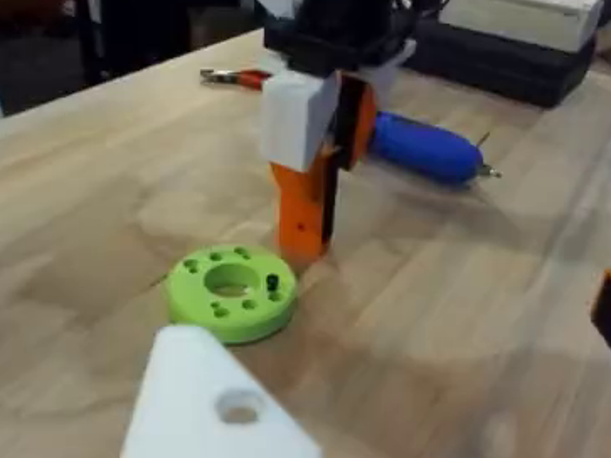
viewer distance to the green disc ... 44 centimeters
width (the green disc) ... 8 centimeters
